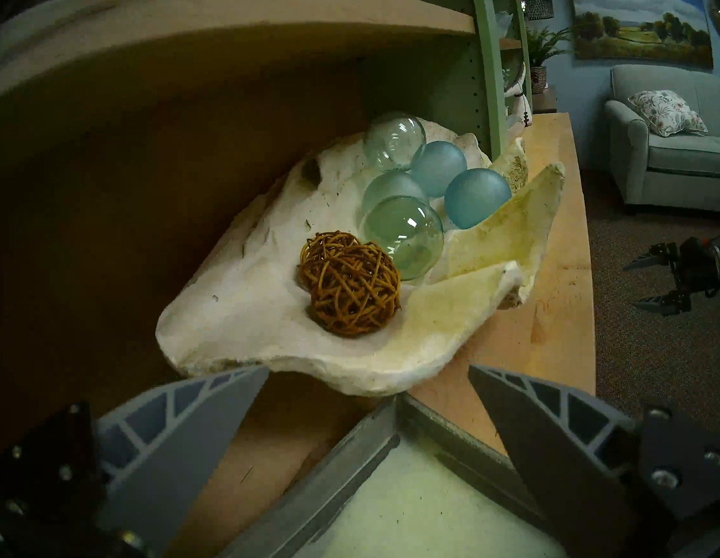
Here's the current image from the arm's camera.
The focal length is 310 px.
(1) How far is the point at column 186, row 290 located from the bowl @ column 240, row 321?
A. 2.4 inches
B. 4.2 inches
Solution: A
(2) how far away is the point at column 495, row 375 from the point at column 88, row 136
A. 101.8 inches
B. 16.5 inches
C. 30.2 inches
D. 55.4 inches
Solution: B
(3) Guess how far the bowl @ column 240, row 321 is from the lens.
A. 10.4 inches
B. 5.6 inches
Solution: A
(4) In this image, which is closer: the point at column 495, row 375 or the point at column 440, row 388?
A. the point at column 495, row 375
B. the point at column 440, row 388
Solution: A
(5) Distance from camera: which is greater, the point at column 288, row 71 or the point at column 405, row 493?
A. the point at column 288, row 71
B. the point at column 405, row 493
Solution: A
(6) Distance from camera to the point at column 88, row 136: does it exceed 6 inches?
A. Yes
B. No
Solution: A
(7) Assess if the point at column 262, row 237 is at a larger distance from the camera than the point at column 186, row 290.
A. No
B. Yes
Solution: B
